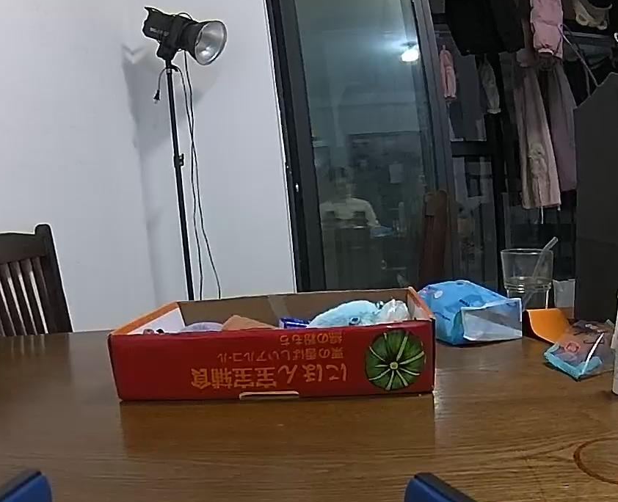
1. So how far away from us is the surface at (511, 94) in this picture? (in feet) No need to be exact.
Approx. 11 ft
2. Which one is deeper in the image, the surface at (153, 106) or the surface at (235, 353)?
The surface at (153, 106)
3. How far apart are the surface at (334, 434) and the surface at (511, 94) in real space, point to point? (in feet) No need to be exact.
Approx. 11 ft
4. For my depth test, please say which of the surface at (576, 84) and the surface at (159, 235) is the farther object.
The surface at (576, 84)
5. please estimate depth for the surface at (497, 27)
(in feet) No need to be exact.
Approx. 8 ft
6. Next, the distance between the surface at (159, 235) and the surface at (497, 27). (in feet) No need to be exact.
Approx. 7 ft
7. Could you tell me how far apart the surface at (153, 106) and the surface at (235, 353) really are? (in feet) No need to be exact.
Approx. 6 ft
